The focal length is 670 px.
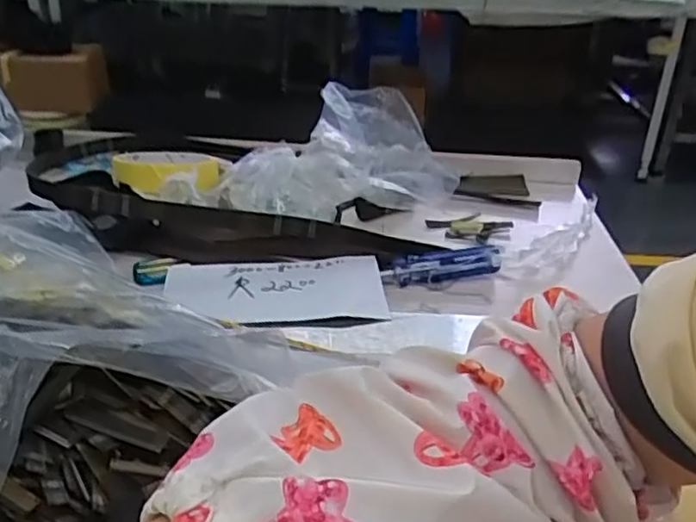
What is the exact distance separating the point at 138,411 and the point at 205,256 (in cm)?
19.5

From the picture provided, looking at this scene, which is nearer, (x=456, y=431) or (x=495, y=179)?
(x=456, y=431)

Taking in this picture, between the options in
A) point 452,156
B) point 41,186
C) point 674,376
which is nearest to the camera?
point 674,376

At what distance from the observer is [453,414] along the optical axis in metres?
0.256

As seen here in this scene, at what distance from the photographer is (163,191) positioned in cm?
56.7

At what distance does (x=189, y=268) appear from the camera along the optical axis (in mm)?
510

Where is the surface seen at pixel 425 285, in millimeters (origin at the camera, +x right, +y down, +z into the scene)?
(59, 19, 515)

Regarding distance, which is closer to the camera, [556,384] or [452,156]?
[556,384]

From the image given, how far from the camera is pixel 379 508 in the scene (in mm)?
224

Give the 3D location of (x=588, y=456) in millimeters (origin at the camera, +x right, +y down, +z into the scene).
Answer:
(95, 77, 265)

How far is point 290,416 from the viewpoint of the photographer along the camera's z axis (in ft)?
0.883

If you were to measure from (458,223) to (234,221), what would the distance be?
8.13 inches

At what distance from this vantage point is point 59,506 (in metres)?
0.289

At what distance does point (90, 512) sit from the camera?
294 millimetres

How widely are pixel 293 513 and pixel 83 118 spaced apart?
2506 mm

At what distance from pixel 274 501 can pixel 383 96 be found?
1.503ft

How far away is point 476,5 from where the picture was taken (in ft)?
7.821

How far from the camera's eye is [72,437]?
0.326 m

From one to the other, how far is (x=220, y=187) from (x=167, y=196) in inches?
2.02

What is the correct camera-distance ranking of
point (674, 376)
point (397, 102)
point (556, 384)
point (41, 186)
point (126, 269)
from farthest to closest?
1. point (397, 102)
2. point (41, 186)
3. point (126, 269)
4. point (556, 384)
5. point (674, 376)

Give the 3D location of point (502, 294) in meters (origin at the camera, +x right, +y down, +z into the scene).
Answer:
(0.123, 0.026, 0.534)

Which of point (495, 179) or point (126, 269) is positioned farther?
point (495, 179)

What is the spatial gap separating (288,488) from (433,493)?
4.9 centimetres
